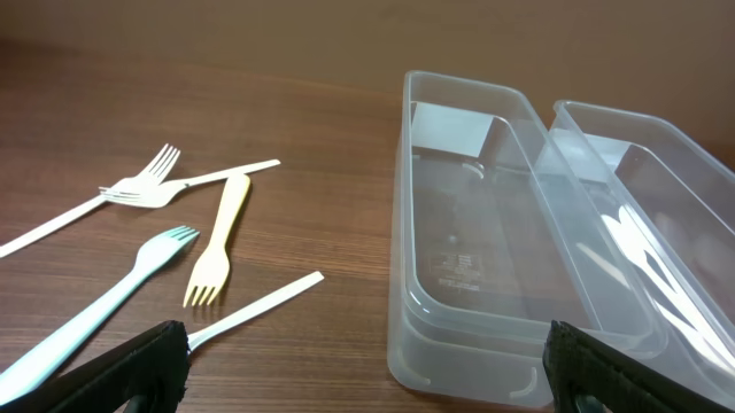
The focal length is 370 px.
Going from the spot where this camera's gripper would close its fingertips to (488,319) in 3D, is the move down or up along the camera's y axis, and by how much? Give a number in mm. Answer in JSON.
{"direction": "down", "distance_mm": 19}

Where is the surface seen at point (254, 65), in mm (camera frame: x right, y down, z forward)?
(-177, -221, 578)

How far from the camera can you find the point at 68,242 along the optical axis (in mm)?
287

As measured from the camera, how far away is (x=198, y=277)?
275 mm

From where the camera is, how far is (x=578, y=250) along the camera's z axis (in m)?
0.266

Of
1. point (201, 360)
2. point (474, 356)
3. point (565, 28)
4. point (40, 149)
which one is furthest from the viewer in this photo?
point (565, 28)

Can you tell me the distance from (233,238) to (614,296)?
0.913 feet

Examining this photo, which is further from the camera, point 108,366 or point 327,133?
point 327,133

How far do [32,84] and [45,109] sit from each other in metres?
0.074

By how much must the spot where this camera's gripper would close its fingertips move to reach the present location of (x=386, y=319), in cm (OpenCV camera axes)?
(1.5, 5.0, 18.3)

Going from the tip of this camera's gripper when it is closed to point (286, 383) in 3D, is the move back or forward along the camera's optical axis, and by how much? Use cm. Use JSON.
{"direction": "forward", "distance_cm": 13.7}

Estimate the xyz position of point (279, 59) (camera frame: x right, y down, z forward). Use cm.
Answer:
(-13.6, -22.8, 57.1)

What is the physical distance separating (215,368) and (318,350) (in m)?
0.065

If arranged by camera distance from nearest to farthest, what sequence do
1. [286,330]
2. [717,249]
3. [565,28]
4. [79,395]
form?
[79,395]
[286,330]
[717,249]
[565,28]

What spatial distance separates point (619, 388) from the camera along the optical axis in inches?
2.66

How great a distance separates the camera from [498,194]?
0.421m

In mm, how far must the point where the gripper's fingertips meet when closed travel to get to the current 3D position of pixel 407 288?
88

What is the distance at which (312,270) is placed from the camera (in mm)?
303

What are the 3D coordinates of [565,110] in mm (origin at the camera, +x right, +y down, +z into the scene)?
(205, -101, 384)

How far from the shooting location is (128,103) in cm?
45.8

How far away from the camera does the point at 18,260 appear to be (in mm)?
268

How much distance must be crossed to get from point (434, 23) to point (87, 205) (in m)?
0.479

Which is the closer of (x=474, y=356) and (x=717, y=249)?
(x=474, y=356)

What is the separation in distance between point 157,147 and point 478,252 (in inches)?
13.76

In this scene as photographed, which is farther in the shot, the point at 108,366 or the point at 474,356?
the point at 474,356

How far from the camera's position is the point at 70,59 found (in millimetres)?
529

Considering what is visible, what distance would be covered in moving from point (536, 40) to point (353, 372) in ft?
1.745
